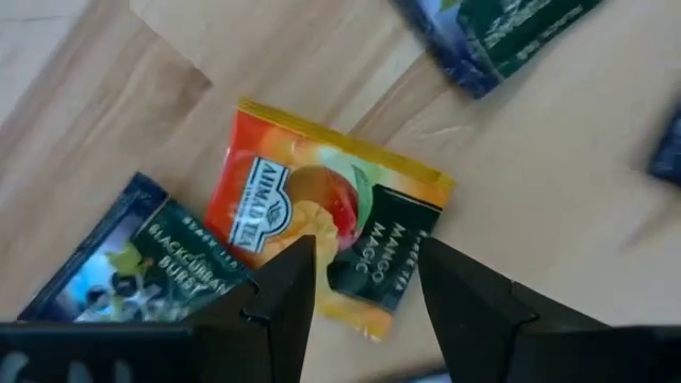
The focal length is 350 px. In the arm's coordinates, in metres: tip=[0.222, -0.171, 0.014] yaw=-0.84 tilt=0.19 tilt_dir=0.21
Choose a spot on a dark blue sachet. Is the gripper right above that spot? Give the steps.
Dark blue sachet: pixel (134, 265)
Spot straight below the gripper: (370, 245)
Offset right in the picture ~ -0.081 m
Offset up in the picture ~ -0.007 m
Picture right, in the arm's axes = (cos(yaw), sin(yaw)) = (cos(-0.84), sin(-0.84)) = (0.667, -0.745)
Picture up, in the arm's axes = (-sin(yaw), cos(yaw)) = (0.745, 0.667)
Move = offset right * picture right + offset up * picture up = -0.081 * (0.667, -0.745) + (-0.007) * (0.745, 0.667) = (-0.059, 0.056) m
New position = tip + move = (0.222, -0.171) + (-0.059, 0.056) = (0.163, -0.115) m
Distance to move = sqrt((-0.059)**2 + 0.056**2) = 0.081 m
Lined up (within 0.02 m)? 0.081 >= 0.02, so no
